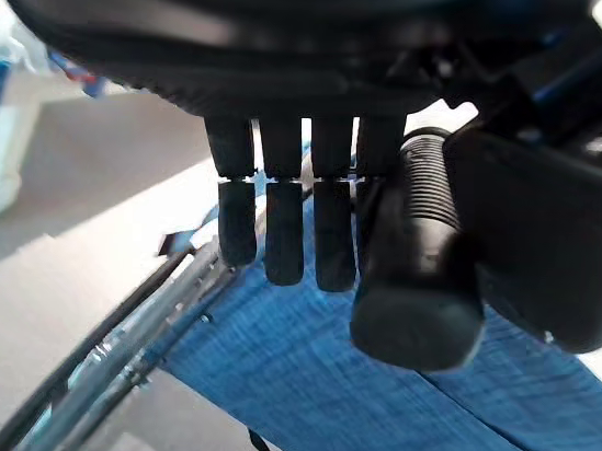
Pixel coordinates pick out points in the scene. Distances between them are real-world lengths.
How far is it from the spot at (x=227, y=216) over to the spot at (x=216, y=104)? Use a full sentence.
As the crow flies, the spot at (x=227, y=216) to the spot at (x=216, y=104) is 2.3 in.
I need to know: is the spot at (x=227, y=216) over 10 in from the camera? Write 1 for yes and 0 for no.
0
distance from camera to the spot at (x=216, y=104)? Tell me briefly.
The spot at (x=216, y=104) is at a depth of 2.9 in.
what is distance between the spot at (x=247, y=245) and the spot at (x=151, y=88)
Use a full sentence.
The real-world distance between the spot at (x=247, y=245) and the spot at (x=151, y=88) is approximately 3.0 in.
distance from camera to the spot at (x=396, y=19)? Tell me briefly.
The depth of the spot at (x=396, y=19) is 2.0 in.
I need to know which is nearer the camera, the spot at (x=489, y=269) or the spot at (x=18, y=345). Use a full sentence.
Of the spot at (x=18, y=345) and the spot at (x=489, y=269), the one nearer the lens is the spot at (x=489, y=269).
